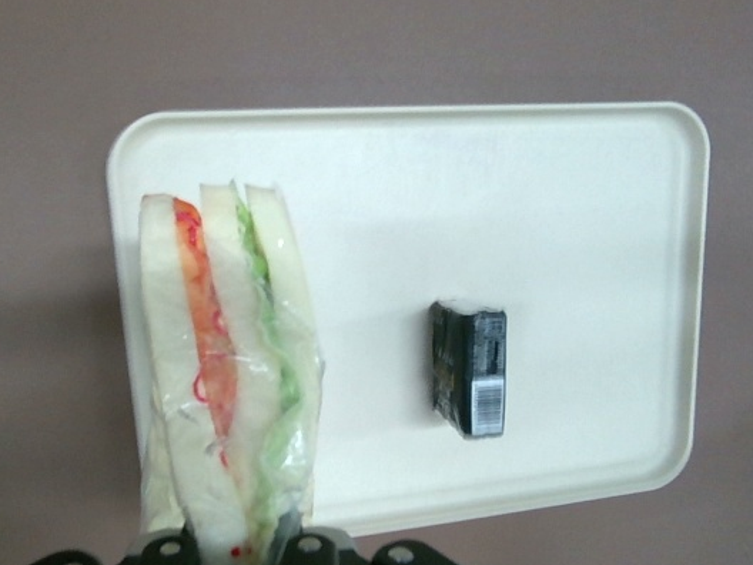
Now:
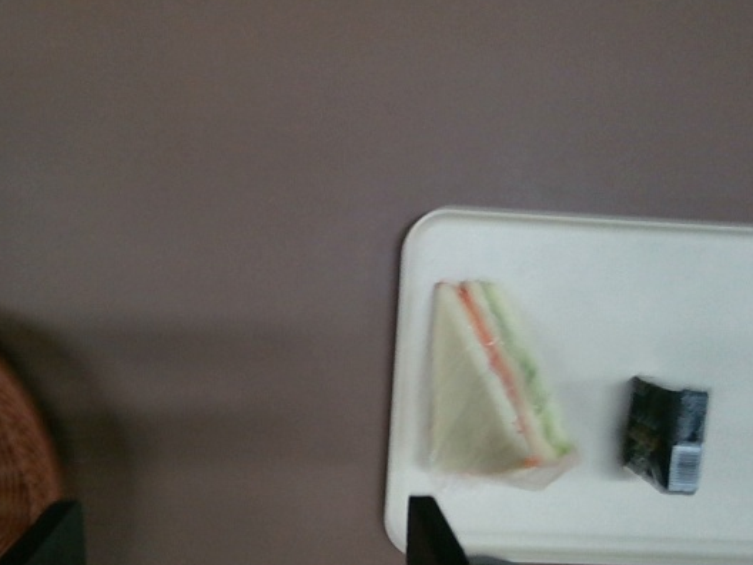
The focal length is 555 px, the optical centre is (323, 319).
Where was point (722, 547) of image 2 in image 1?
[552, 482]
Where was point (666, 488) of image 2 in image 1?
[469, 433]
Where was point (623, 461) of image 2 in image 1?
[432, 405]
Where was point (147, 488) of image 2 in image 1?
out of view
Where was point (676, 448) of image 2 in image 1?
[475, 384]
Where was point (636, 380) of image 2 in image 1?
[436, 306]
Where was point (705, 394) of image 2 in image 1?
[502, 314]
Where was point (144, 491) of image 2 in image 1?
out of view
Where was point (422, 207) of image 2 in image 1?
[133, 112]
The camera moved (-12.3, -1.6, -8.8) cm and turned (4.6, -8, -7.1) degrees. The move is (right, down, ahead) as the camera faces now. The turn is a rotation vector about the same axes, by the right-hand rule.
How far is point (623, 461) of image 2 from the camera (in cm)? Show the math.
Match in image 1: (432, 405)
Lens distortion: small
Without the rotation = (432, 405) rotated by (-4.6, 8, 7.1) degrees = (503, 474)
Disparity in x = 503 − 623 = -120 px
Pixels from centre = 503 − 323 = 180 px
Depth = (focal length × move right − pixels from centre × move ahead) ÷ disparity = (555 × (-12.3) − 180 × (-8.8)) ÷ (-120) = (-6826.5 − (-1584)) ÷ (-120) = -5242.5 ÷ (-120) = 43.7 cm
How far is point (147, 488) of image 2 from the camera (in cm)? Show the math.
Match in image 1: out of view, so can't triangulate
Depth ≈ 42.5 cm
